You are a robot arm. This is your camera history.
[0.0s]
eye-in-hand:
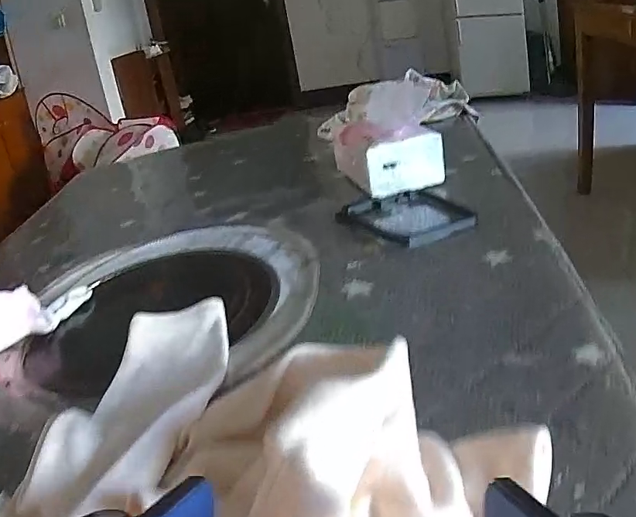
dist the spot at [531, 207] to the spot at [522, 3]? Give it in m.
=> Roughly 3.79 m in a straight line.
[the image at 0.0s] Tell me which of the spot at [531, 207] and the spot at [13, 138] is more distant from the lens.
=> The spot at [13, 138] is further away.
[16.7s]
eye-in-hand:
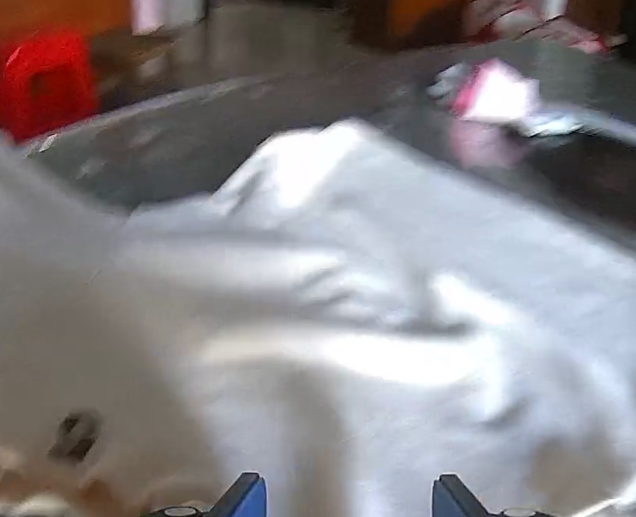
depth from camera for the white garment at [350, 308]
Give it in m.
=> It's about 0.27 m away.
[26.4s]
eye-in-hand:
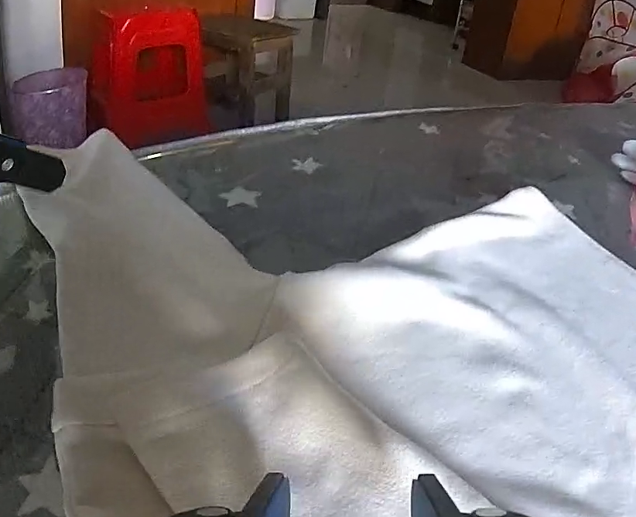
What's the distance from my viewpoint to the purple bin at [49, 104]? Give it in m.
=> About 1.50 m from the camera.
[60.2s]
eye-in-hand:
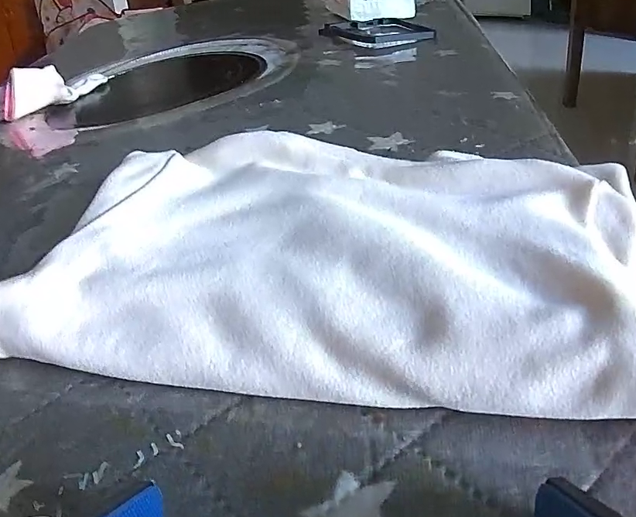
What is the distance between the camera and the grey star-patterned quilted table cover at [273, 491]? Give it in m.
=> 0.16 m.
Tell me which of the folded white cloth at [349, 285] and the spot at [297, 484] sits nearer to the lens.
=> The spot at [297, 484] is the nearer one.
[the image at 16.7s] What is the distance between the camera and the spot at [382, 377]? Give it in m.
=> Roughly 0.23 m.
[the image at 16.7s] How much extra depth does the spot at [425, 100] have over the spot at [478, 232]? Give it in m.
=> 0.22 m more distance.
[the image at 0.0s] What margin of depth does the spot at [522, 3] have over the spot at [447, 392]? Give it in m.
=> Looks like 3.32 m.
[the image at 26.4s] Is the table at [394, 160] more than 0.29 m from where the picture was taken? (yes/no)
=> yes
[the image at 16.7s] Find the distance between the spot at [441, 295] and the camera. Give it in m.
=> 0.28 m from the camera.
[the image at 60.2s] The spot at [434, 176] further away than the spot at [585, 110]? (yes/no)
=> no
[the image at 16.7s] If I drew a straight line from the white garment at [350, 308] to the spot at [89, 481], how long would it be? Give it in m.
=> They're about 0.14 m apart.
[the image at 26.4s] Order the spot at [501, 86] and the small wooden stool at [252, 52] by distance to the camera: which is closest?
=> That's the small wooden stool at [252, 52].
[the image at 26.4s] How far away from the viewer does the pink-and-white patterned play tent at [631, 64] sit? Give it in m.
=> That's 2.91 m.
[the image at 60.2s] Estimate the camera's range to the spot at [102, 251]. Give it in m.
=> Close to 0.24 m.
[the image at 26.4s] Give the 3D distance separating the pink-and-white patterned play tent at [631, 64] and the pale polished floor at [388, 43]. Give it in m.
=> Just about 1.55 m.
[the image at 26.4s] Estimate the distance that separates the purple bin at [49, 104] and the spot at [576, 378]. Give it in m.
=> My estimate is 1.63 m.
